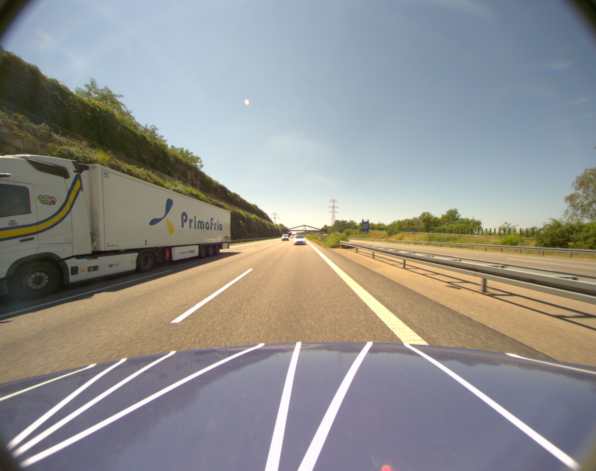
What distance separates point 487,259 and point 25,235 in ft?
73.6

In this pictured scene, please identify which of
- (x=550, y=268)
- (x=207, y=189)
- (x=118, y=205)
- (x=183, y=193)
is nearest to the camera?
(x=118, y=205)

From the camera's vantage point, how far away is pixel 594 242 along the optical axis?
19730mm

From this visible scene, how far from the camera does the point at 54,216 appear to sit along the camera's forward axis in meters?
5.88

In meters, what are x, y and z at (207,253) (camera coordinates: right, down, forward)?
(-6.79, 1.18, 15.53)

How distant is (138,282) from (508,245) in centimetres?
3762

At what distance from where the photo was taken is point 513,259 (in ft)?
52.7

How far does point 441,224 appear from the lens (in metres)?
56.2

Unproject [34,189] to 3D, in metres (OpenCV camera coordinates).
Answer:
(-6.89, -1.27, 5.45)

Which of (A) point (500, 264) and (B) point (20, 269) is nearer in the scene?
(B) point (20, 269)

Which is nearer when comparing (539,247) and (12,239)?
(12,239)

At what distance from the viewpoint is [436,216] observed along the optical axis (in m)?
56.5

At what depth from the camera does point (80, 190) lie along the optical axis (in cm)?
657

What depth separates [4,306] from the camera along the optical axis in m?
5.32

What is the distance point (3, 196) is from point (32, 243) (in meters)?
1.23

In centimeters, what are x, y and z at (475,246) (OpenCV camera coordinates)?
(2264, 111, 2683)

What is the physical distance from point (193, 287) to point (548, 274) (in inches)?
572

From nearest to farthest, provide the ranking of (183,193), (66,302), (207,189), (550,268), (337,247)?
(66,302)
(550,268)
(337,247)
(183,193)
(207,189)

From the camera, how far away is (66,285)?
6.07m

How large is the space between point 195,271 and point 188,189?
90.7ft

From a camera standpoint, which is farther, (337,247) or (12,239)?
(337,247)

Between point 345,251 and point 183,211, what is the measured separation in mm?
13174

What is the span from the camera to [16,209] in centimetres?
642
